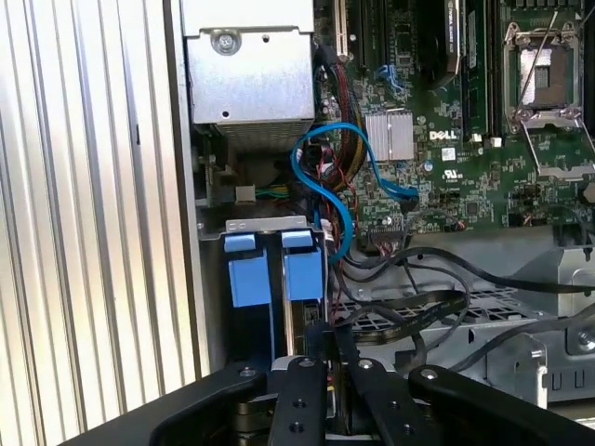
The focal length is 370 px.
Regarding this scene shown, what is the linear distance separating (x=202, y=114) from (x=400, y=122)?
20.9 centimetres

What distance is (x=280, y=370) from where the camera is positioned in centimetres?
11.0

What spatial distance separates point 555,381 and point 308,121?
282mm

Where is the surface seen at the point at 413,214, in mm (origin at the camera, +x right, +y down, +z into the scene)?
(111, -13, 350)

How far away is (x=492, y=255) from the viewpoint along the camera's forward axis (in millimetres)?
374

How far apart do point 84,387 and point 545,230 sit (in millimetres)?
484

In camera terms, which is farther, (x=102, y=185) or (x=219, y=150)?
(x=102, y=185)

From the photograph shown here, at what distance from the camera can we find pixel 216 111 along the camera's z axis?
18.6 cm

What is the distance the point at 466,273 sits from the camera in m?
0.365

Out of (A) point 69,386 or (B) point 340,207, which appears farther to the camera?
(A) point 69,386

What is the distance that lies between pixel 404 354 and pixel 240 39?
0.237m

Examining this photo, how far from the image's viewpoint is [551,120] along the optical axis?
1.133 ft

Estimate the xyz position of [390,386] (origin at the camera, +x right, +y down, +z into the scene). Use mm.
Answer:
(24, 41, 94)

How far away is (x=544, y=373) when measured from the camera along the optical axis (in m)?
0.219

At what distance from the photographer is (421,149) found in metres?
0.344

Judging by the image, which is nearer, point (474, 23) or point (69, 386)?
point (474, 23)

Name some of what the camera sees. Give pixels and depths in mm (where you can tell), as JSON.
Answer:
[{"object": "disk", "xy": [299, 269], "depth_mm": 205}, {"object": "motherboard", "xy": [446, 139], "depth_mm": 347}, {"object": "blue data cable", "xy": [340, 206]}]

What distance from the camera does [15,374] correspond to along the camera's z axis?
0.340 metres
